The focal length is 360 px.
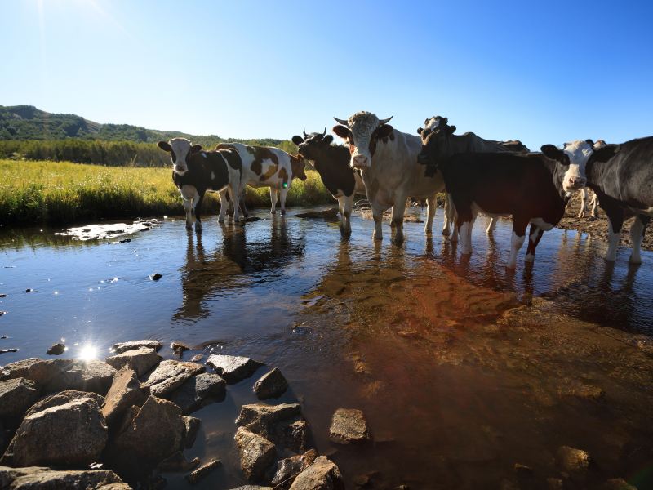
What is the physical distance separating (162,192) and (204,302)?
1088 centimetres

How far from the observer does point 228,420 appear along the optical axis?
271 centimetres

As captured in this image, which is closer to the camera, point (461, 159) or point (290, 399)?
point (290, 399)

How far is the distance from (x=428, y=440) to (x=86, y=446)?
216 centimetres

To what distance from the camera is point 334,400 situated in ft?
9.50

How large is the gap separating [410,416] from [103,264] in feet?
20.9

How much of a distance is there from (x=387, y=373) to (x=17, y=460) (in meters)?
2.60

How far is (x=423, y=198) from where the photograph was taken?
30.5ft

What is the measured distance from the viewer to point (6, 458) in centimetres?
215

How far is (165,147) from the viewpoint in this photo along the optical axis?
388 inches

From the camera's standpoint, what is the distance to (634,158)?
17.7ft

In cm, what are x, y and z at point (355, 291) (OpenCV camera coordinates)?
(42, 69, 531)

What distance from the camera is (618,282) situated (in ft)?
18.5

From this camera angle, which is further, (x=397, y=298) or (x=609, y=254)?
(x=609, y=254)

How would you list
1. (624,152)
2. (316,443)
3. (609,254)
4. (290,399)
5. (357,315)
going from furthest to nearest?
1. (609,254)
2. (624,152)
3. (357,315)
4. (290,399)
5. (316,443)

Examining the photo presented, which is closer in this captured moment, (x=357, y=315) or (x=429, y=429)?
(x=429, y=429)

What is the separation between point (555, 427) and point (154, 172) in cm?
2352

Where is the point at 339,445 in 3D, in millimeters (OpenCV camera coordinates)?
(91, 1354, 2449)

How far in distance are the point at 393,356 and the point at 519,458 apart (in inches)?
54.6

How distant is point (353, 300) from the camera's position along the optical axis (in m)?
5.00

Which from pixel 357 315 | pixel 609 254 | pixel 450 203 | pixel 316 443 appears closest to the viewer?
pixel 316 443

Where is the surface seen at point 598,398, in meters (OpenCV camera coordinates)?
(2.15, 1.22, 2.86)

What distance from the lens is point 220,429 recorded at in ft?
8.54
